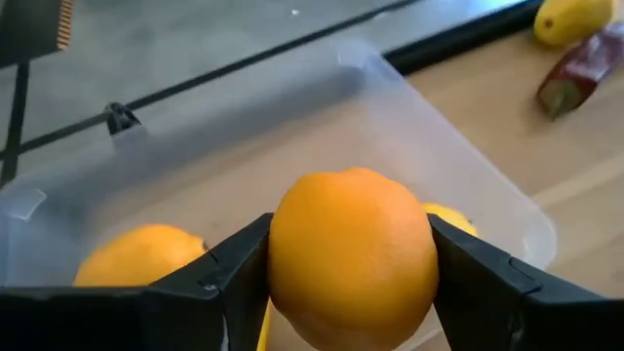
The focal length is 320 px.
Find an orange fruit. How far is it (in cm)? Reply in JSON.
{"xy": [353, 255], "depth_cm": 7.6}
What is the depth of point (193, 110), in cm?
24.2
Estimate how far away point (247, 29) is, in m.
1.881
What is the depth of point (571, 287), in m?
0.062
